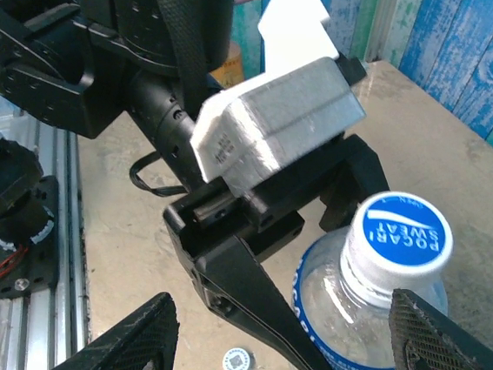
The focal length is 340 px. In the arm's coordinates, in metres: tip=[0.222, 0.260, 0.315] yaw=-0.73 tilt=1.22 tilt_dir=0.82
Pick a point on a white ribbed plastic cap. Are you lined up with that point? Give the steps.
White ribbed plastic cap: pixel (398, 245)
Spot straight below the gripper: below the image
Gap right in the image ≈ 0.032 m
Gap up in the image ≈ 0.015 m
Image right, in the arm's axes = (cos(yaw), sin(yaw)) = (cos(-0.73), sin(-0.73)) = (0.745, -0.667)
Image up, in the arm's axes = (-sin(yaw), cos(yaw)) = (0.667, 0.745)
Move = gap right × image right + gap up × image up = 0.032 × (0.745, -0.667) + 0.015 × (0.667, 0.745) = (0.034, -0.010) m
Goal = tip + move = (0.222, 0.260) + (0.034, -0.010) = (0.256, 0.250) m
Length of the move = √(0.034² + (-0.010)²) = 0.035 m
Lined up (within 0.02 m)? 0.035 ≥ 0.02, so no
